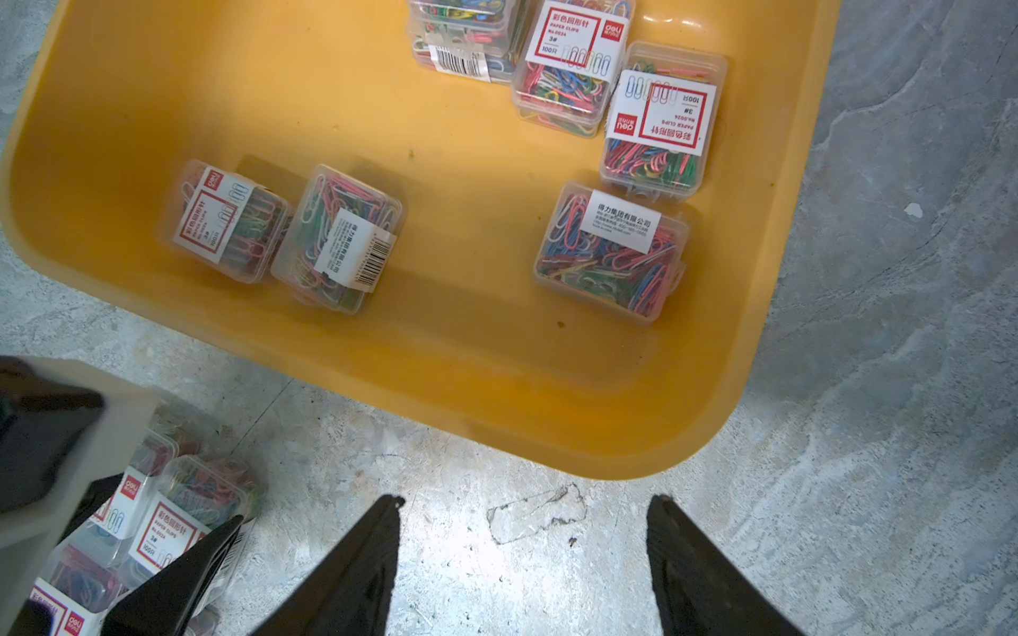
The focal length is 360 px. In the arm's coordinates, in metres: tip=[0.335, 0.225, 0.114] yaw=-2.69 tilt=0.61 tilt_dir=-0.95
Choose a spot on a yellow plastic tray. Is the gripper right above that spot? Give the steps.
Yellow plastic tray: pixel (263, 87)
Going straight down, the gripper lands at: (542, 439)
Error right in the picture ≈ -0.187 m
Error up in the picture ≈ 0.211 m
Picture right, in the arm's axes = (cos(yaw), sin(yaw)) = (cos(-2.69), sin(-2.69)) = (-0.900, -0.436)
Picture up, in the arm's axes = (-sin(yaw), cos(yaw)) = (0.436, -0.900)
Move = error right * picture right + error up * picture up = -0.187 * (-0.900, -0.436) + 0.211 * (0.436, -0.900) = (0.260, -0.108) m
Target = tip + move = (0.335, 0.225) + (0.260, -0.108) = (0.595, 0.117) m
Distance to move = sqrt(0.260^2 + (-0.108)^2) = 0.282 m
Lined up (within 0.02 m)? 0.282 >= 0.02, so no
